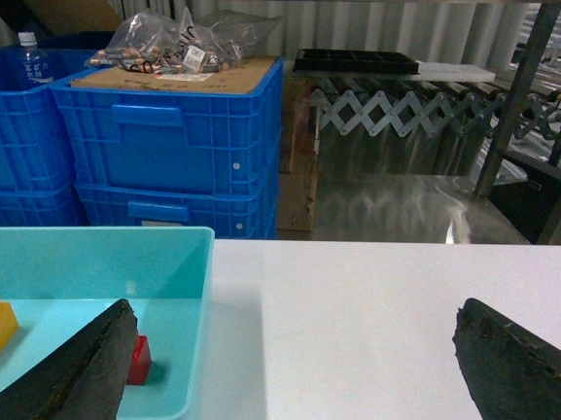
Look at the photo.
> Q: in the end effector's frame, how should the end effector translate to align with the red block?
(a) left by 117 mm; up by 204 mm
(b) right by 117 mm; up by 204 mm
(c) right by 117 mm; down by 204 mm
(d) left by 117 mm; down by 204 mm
d
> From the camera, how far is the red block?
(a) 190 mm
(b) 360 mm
b
